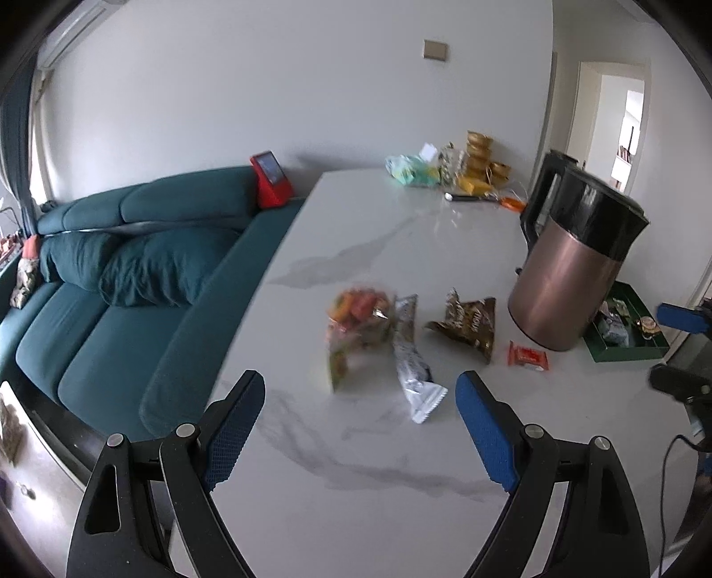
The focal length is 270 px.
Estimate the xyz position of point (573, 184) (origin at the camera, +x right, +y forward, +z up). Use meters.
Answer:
(0.255, 0.228, 0.137)

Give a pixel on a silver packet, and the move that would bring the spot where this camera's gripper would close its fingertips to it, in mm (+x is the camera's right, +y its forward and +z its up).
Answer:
(412, 355), offset (56, 145, -23)

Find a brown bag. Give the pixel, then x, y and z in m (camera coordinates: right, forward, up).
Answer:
[467, 324], at (0.130, 0.305, -0.029)

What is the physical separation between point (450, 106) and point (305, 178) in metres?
0.643

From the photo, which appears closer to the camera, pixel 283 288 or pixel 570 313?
pixel 570 313

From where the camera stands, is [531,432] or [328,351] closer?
[531,432]

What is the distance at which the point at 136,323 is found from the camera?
76.2 centimetres

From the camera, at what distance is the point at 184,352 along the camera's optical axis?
428mm

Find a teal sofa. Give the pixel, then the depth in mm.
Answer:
(134, 266), 786 mm

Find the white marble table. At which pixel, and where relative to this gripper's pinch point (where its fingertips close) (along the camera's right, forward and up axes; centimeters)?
(378, 445), offset (1.9, 9.9, -10.1)

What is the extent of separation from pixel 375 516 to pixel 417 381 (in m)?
0.132

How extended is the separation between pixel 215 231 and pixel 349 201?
0.530 metres

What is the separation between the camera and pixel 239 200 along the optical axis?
2.706 ft

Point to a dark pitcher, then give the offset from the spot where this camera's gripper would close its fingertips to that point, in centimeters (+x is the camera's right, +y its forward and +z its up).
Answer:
(543, 195), offset (29.1, 20.4, 19.9)

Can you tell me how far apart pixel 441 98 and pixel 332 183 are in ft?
1.771

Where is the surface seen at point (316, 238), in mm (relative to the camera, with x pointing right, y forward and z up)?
(-79, 504, 116)

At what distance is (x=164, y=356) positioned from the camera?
41.8 centimetres

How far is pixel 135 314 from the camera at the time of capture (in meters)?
0.791

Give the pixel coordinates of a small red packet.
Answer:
(528,355)

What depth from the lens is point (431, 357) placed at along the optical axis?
31.1cm

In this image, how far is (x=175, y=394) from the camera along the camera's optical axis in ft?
1.199

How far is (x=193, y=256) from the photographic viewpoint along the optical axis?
800 millimetres

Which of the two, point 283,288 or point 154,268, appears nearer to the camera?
point 283,288
